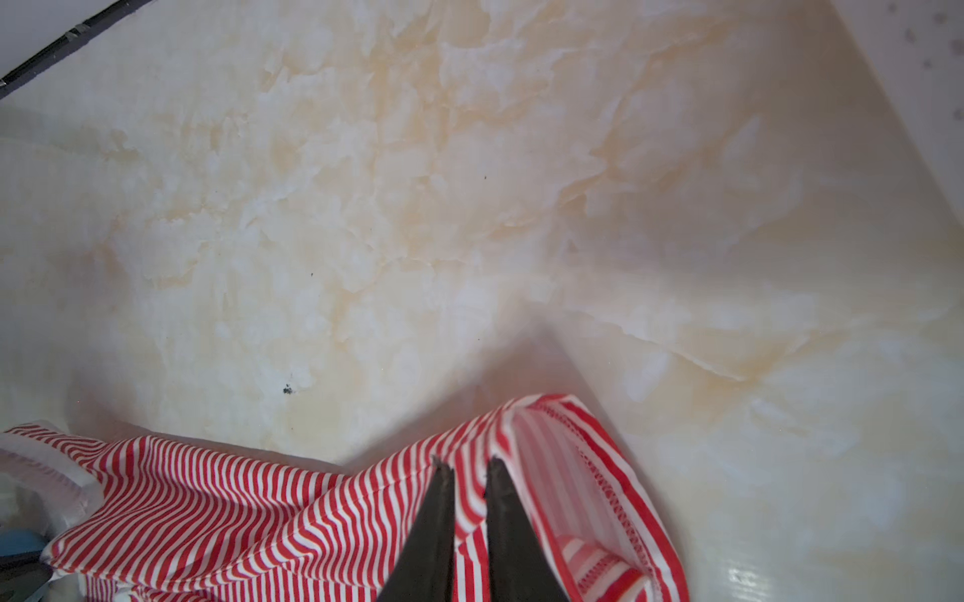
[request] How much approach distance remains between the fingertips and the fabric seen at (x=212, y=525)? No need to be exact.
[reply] 89mm
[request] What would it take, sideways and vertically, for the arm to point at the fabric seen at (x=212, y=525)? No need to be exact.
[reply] 195mm left / 171mm down
